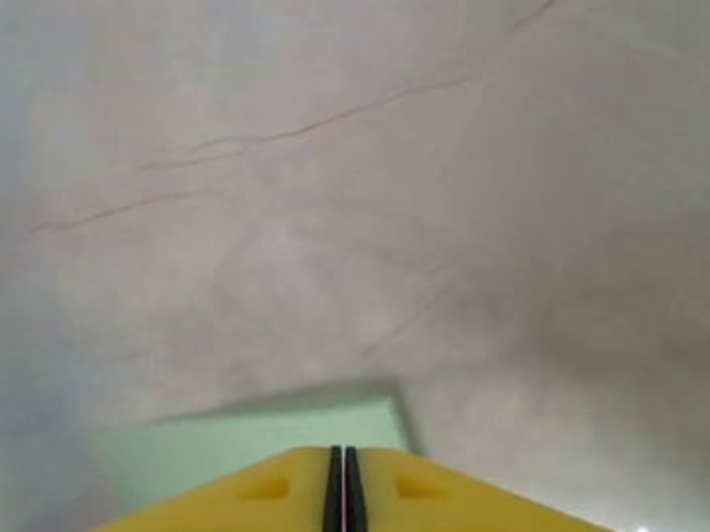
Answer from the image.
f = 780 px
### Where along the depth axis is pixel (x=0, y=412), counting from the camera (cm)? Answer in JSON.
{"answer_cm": 21.1}

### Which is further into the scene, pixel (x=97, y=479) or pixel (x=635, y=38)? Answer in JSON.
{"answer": "pixel (x=97, y=479)"}

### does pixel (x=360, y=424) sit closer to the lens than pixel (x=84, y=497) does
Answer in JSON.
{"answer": true}

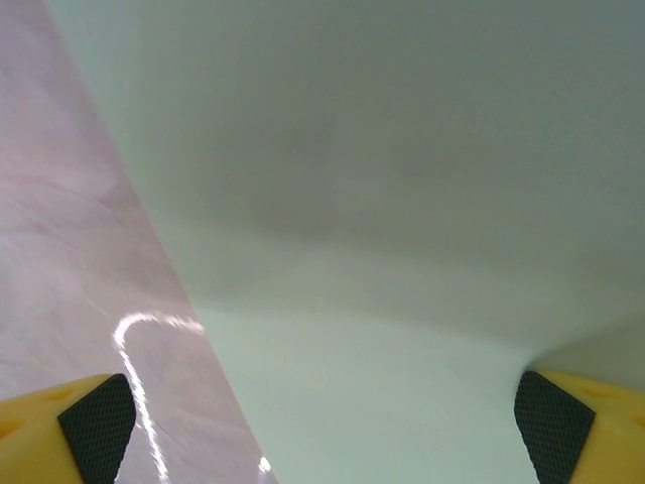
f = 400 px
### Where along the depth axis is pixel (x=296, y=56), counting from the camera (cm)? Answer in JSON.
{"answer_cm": 7.1}

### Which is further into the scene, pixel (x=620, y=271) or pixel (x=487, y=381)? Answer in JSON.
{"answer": "pixel (x=487, y=381)"}

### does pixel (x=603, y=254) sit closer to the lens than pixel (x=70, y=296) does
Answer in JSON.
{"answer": true}

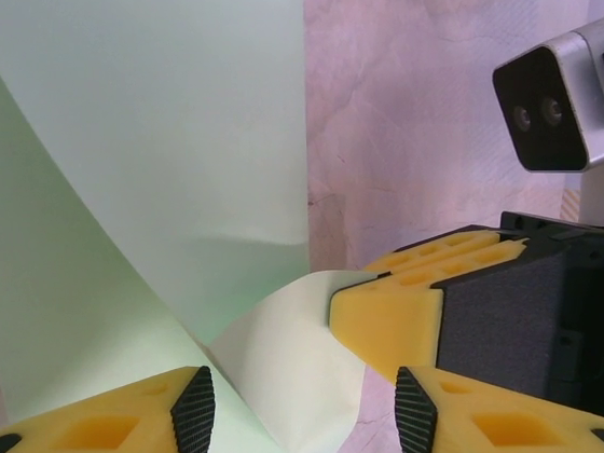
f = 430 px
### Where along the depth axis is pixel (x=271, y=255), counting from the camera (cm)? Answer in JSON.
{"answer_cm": 14.0}

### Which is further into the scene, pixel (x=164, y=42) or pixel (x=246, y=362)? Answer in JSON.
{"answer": "pixel (x=246, y=362)"}

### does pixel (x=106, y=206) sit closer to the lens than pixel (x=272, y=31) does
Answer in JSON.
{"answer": true}

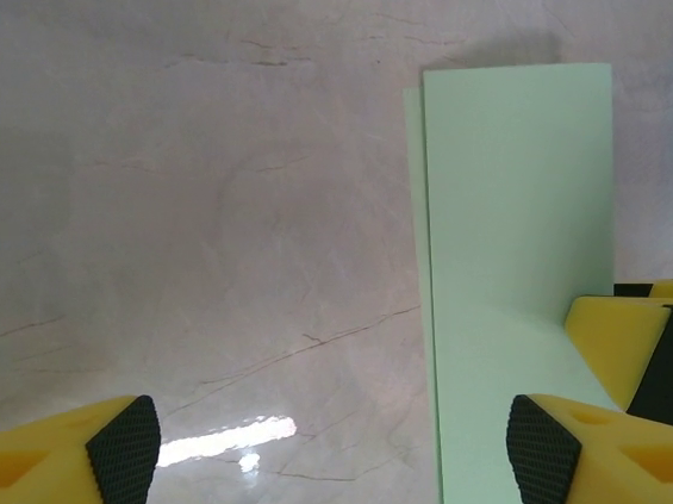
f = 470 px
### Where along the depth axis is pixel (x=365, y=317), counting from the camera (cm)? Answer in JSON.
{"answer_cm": 15.0}

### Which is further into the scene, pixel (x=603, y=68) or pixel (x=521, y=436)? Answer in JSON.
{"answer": "pixel (x=603, y=68)"}

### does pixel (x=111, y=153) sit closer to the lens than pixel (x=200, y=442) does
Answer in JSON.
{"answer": true}

